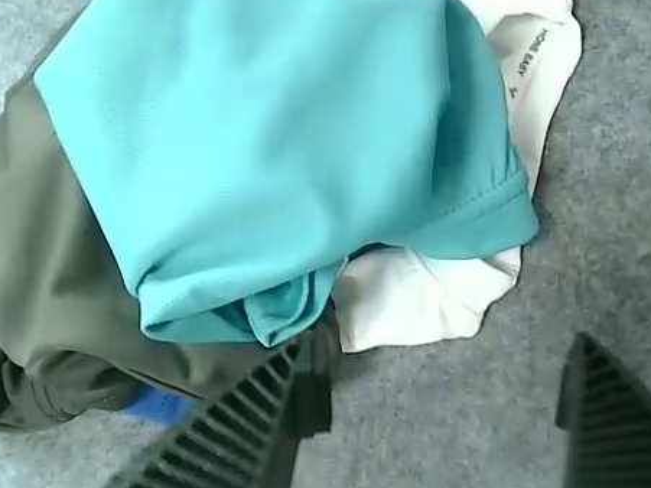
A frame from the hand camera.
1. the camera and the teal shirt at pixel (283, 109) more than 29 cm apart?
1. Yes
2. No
2. No
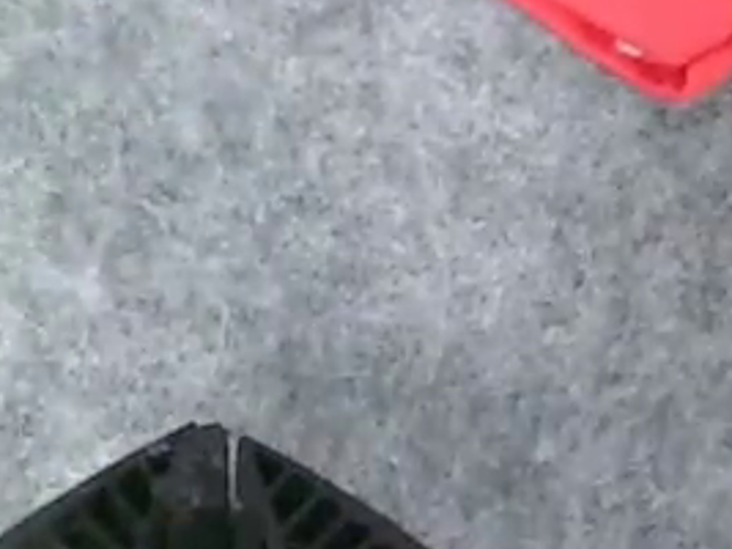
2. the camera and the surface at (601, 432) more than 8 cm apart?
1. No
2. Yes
2. Yes
